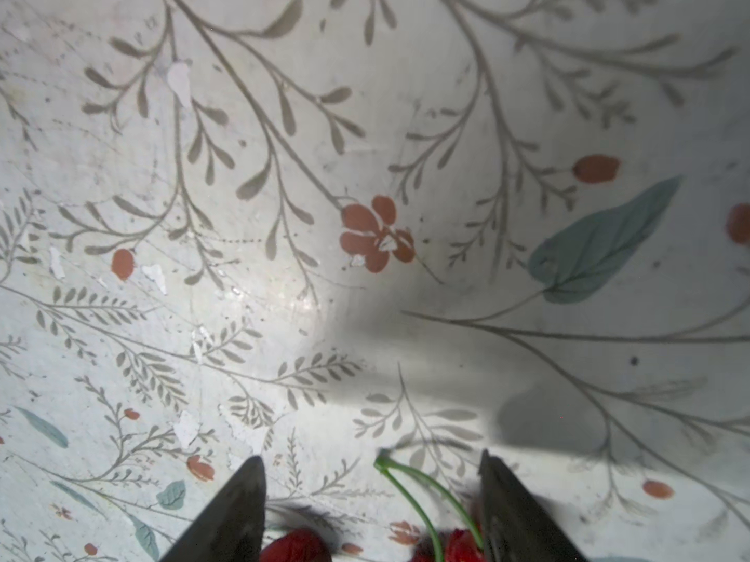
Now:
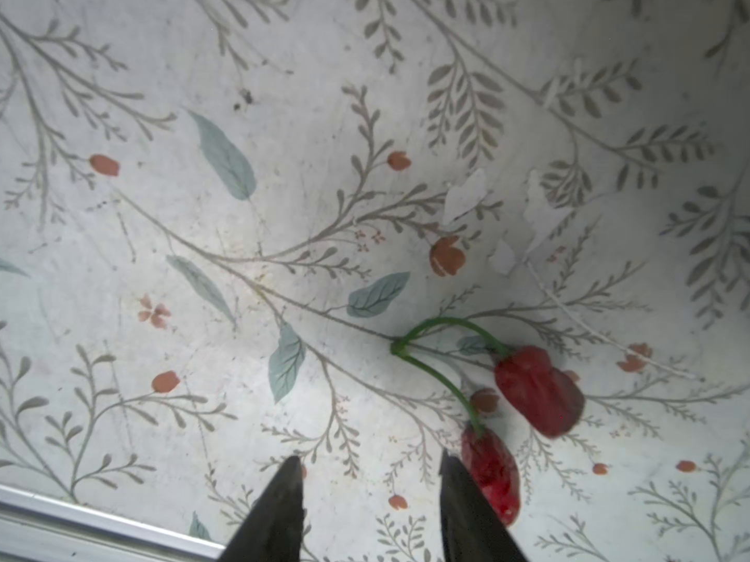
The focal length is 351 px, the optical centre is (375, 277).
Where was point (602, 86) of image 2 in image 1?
[231, 341]
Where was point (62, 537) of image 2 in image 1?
out of view
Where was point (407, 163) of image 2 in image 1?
[137, 414]
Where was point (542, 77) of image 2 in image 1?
[185, 345]
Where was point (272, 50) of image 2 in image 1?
[31, 367]
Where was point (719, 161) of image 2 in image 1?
[371, 373]
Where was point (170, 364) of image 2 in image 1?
[87, 539]
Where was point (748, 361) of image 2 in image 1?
hidden
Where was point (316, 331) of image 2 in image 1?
[150, 519]
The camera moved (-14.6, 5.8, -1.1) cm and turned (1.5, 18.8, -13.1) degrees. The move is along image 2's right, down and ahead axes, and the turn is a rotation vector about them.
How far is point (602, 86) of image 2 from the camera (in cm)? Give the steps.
Same point in image 1: (231, 341)
Lens distortion: small, but non-square pixels can throw off triangulation
Estimated depth ≈ 9.9 cm
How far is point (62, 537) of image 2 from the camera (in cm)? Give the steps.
Same point in image 1: out of view, so can't triangulate
Estimated depth ≈ 15.3 cm
